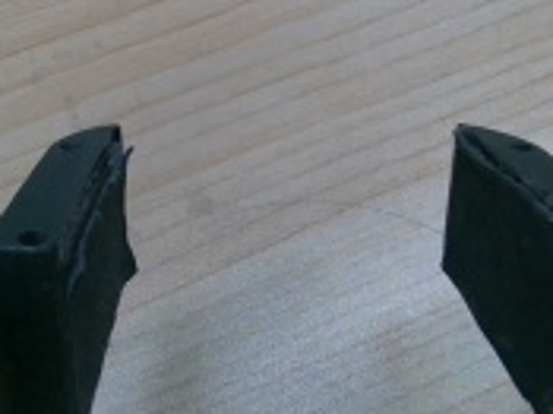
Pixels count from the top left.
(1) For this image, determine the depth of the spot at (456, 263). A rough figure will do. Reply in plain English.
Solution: The range from the camera to the spot at (456, 263) is 0.11 m.
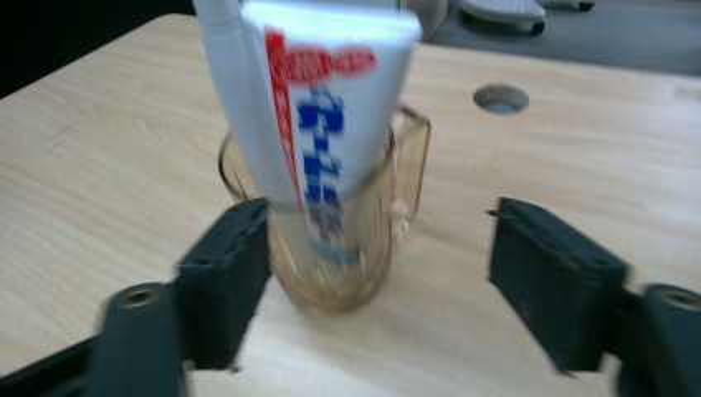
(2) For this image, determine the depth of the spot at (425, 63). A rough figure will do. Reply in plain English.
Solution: The range from the camera to the spot at (425, 63) is 0.38 m.
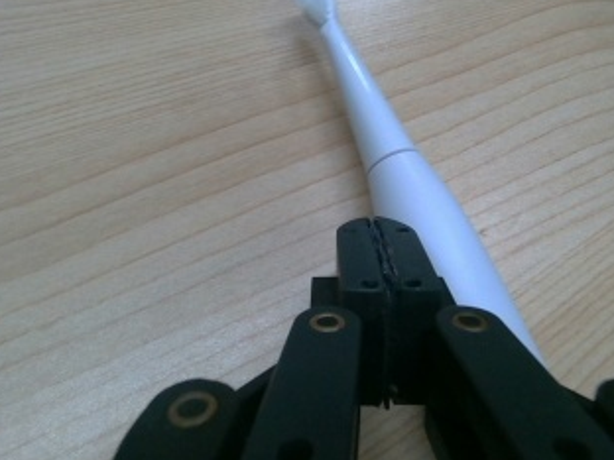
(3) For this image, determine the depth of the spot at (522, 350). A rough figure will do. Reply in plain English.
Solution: The range from the camera to the spot at (522, 350) is 0.06 m.
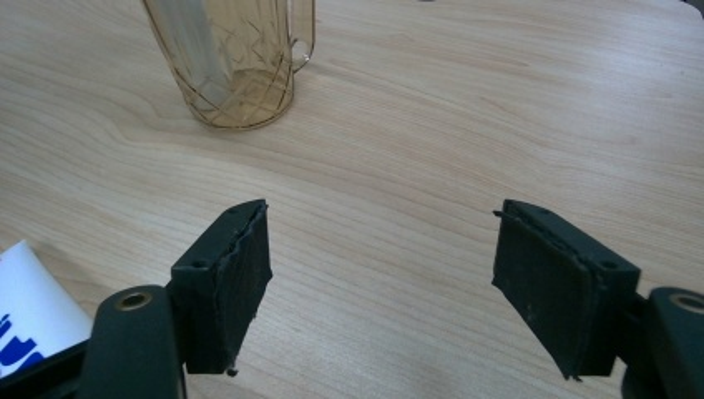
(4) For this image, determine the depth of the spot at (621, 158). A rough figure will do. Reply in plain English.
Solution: The range from the camera to the spot at (621, 158) is 0.21 m.
